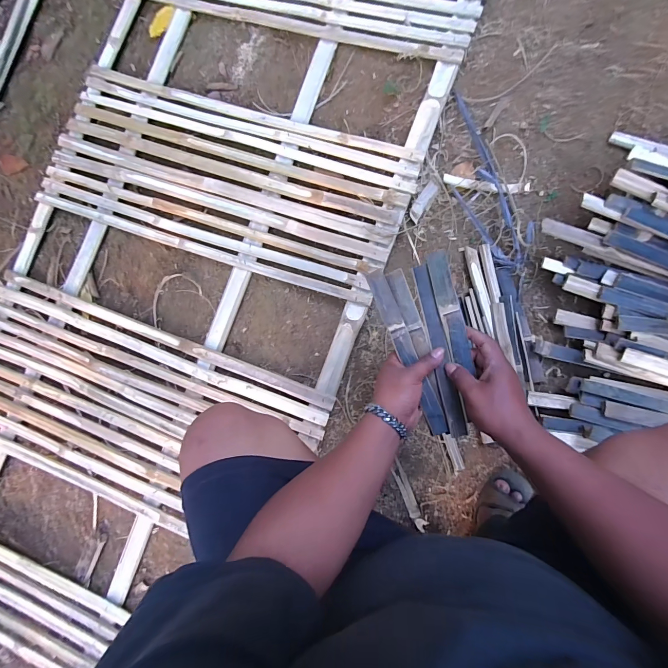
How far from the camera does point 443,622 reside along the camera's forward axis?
225 mm

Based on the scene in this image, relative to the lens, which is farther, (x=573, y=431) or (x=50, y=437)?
(x=50, y=437)

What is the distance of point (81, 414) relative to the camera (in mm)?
808

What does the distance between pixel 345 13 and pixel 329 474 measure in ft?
3.333

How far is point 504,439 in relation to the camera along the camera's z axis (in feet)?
1.255

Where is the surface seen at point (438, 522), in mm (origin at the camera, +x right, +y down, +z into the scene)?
(219, 396, 710)

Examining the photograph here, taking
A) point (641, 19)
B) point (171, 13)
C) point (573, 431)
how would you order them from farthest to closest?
point (171, 13) → point (641, 19) → point (573, 431)

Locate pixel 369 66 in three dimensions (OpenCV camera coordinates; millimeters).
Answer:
(84, -636, 803)

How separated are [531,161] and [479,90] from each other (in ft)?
0.682

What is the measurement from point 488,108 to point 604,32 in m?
0.296

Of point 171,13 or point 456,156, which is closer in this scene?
point 456,156

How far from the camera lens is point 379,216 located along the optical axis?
746 millimetres

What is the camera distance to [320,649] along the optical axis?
0.208m

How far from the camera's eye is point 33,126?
923 mm

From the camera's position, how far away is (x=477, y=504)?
27.54 inches

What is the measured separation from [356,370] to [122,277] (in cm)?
62.8

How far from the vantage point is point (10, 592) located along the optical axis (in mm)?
805

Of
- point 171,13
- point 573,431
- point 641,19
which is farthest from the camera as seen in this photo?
point 171,13

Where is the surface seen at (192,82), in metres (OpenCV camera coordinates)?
(-0.360, -0.643, 0.862)

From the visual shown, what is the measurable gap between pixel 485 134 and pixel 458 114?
77mm

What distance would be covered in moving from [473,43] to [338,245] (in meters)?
0.569

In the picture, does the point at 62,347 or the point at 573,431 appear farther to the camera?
the point at 62,347

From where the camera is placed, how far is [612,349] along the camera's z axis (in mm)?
617
